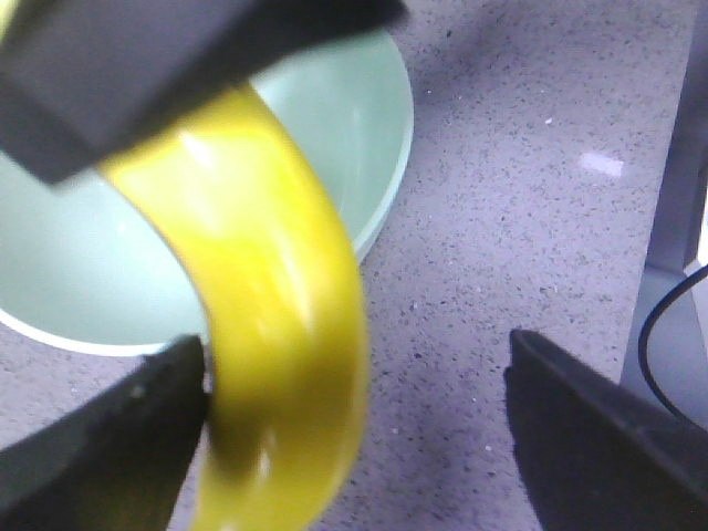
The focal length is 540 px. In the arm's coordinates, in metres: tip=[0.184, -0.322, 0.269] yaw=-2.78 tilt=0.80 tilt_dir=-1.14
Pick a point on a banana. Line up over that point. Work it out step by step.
Banana: pixel (277, 310)
Where the gripper would land: (352, 398)
Offset right in the picture ~ -0.012 m
Offset up in the picture ~ 0.010 m
Picture right, in the arm's axes = (cos(yaw), sin(yaw)) = (cos(-2.78), sin(-2.78)) = (-0.935, -0.354)
Picture up, in the arm's axes = (-sin(yaw), cos(yaw)) = (0.354, -0.935)
Move = offset right * picture right + offset up * picture up = -0.012 * (-0.935, -0.354) + 0.010 * (0.354, -0.935) = (0.015, -0.005) m
Goal = tip + move = (0.184, -0.322) + (0.015, -0.005) = (0.199, -0.327) m
Distance to move = sqrt(0.015**2 + (-0.005)**2) = 0.016 m
Lined up already (within 0.02 m)? 0.016 < 0.02, so yes
